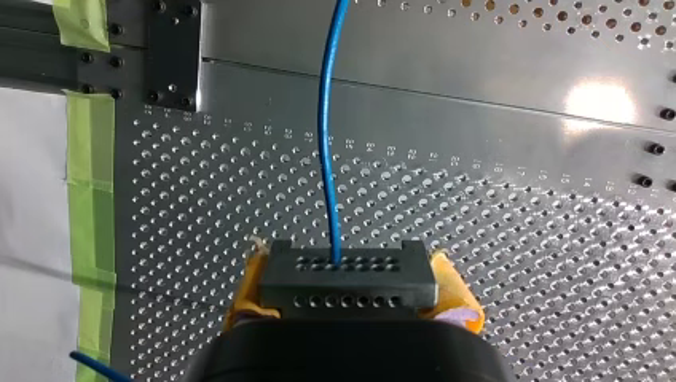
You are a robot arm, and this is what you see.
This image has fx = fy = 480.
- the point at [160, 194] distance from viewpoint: 0.494 m
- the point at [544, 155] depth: 0.436 m
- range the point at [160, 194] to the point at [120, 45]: 0.148 m
